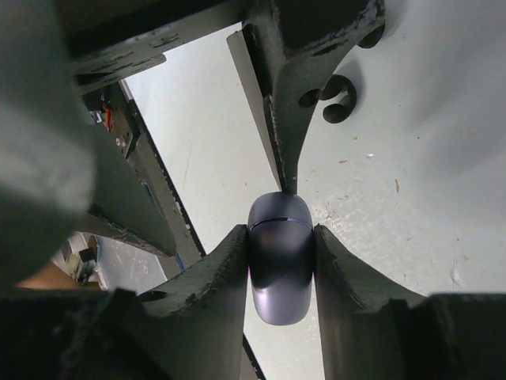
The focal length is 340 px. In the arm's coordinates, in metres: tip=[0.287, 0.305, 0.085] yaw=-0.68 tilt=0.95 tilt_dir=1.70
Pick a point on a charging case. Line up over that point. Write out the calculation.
Charging case: pixel (281, 265)
Going straight down, the gripper lands at: (371, 195)
Offset right in the image ≈ 0.018 m, ignoring height (the point only appears left of the landing spot because of the viewpoint)
Offset up in the image ≈ -0.003 m
Image right, in the arm's axes = (cos(yaw), sin(yaw)) = (cos(-0.68), sin(-0.68)) = (0.778, -0.629)
Image up, in the arm's axes = (-sin(yaw), cos(yaw)) = (0.629, 0.778)
Move = offset right * image right + offset up * image up = 0.018 * (0.778, -0.629) + (-0.003) * (0.629, 0.778) = (0.012, -0.014) m
New position = tip + move = (0.287, 0.305) + (0.012, -0.014) = (0.299, 0.291) m
Length of the move = sqrt(0.012^2 + (-0.014)^2) = 0.018 m
Lined up before moving (within 0.02 m)? 0.018 < 0.02, so yes
